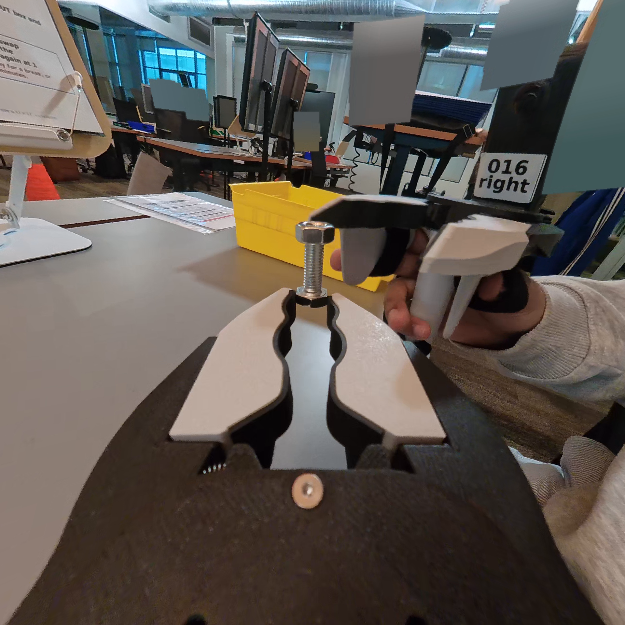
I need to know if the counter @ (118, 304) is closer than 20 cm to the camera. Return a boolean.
False

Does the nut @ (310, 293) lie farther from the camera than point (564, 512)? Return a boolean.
False

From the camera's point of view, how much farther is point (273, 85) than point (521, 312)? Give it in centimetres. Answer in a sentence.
Point (273, 85) is more remote from the camera than point (521, 312) by 91.0 cm.

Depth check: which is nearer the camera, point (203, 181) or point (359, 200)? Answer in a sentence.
Of point (203, 181) and point (359, 200), nearest the camera position is point (359, 200).

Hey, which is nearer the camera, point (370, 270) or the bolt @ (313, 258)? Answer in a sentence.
Measured from the camera, the closer of point (370, 270) and the bolt @ (313, 258) is the bolt @ (313, 258).

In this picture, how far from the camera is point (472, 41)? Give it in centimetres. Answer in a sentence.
From the viewpoint of this photo, point (472, 41) is 425.8 cm away.

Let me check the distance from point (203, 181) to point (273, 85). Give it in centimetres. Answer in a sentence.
A string stretched from point (203, 181) to point (273, 85) would measure 417.1 cm.

